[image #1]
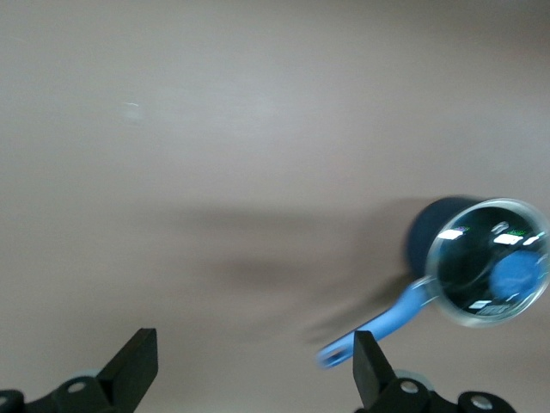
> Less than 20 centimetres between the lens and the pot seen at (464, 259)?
nope
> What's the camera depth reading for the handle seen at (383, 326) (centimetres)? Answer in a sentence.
In camera coordinates, the handle seen at (383, 326) has a depth of 42.7 centimetres.
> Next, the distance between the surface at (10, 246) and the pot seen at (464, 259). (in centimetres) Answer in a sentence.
The segment joining the surface at (10, 246) and the pot seen at (464, 259) has a length of 61.0 centimetres.
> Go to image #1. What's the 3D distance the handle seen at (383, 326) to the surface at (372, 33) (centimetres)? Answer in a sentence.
The handle seen at (383, 326) and the surface at (372, 33) sit about 39.1 centimetres from each other.
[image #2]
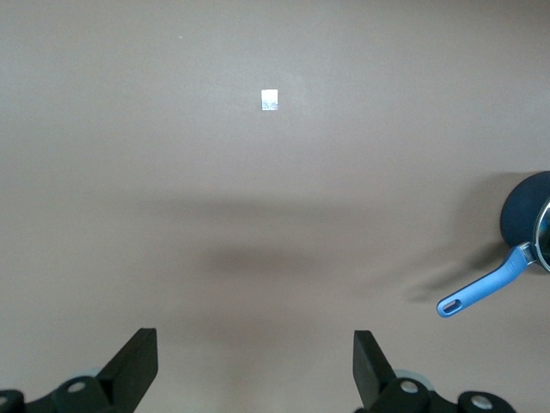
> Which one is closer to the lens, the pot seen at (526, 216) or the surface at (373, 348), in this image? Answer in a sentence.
Comparing the pot seen at (526, 216) with the surface at (373, 348), the nearer to the camera is the surface at (373, 348).
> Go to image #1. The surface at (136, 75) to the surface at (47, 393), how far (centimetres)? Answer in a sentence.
distance from the surface at (136, 75) to the surface at (47, 393) is roughly 48.5 centimetres
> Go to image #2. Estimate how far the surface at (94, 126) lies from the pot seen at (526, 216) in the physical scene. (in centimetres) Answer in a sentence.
Going straight from the pot seen at (526, 216) to the surface at (94, 126) covers 68.3 centimetres.
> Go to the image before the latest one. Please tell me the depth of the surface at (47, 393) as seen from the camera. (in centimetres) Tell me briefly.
The depth of the surface at (47, 393) is 50.1 centimetres.
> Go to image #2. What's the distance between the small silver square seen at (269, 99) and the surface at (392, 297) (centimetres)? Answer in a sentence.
Going straight from the small silver square seen at (269, 99) to the surface at (392, 297) covers 39.7 centimetres.
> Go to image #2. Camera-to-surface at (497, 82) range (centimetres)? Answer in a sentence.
Along the camera's viewing axis, the surface at (497, 82) is 51.7 centimetres out.
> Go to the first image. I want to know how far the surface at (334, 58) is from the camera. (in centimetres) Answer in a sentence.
The surface at (334, 58) lies at roughly 45.3 centimetres from the camera.
